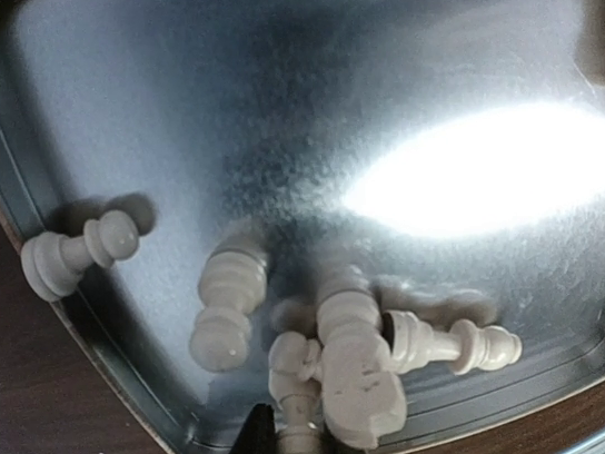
Which of the two, the spot at (x=313, y=355) or the spot at (x=45, y=369), is further from the camera? The spot at (x=45, y=369).
Need depth of the spot at (x=307, y=304) from the camera. Measure in cm. Around 9.5 cm.
what is distance between the spot at (x=130, y=242) and the spot at (x=357, y=336)
Measure in cm. 5.4 cm
What is the direct line distance between the spot at (x=307, y=304) and the spot at (x=45, y=369)? Measure in cm. roughly 10.7 cm
what depth is the spot at (x=119, y=6) at
Measure in cm. 6.2 cm.
Please report the distance between the lens and the spot at (x=344, y=336). Measure in cm. 8.0 cm, roughly.
